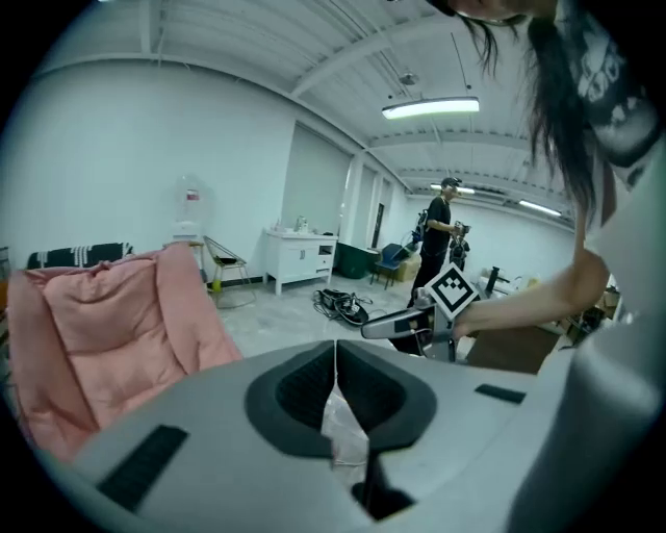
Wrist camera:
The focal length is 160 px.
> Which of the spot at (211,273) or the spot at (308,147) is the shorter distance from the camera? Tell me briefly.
The closer one is the spot at (211,273).
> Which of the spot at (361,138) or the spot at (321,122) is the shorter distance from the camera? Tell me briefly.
The closer one is the spot at (321,122).
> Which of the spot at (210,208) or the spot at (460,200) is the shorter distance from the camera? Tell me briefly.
The closer one is the spot at (210,208).
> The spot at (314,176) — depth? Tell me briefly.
That's 243 centimeters.
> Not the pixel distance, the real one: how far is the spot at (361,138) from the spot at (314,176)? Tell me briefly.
~127 centimeters
